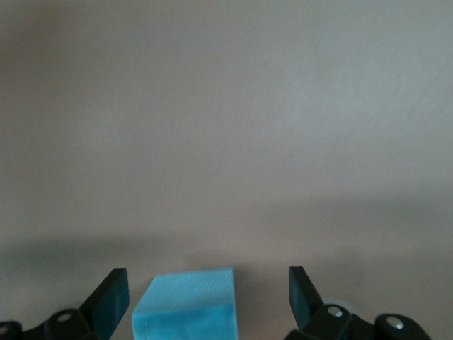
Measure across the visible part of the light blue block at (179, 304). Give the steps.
Real size ≈ 6.0 cm
Endpoints: (137, 304), (236, 304)
Apparent size = 236 − 137 = 99 px
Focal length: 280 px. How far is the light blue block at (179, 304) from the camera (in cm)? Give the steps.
Distance = focal length × real size / apparent size = 280 × 6.0 / 99 = 17.0 cm
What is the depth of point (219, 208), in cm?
21.4
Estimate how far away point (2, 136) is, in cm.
21.3
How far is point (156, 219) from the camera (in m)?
0.21
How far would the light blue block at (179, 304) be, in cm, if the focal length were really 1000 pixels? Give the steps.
Distance = focal length × real size / apparent size = 1000 × 6.0 / 99 = 60.6 cm
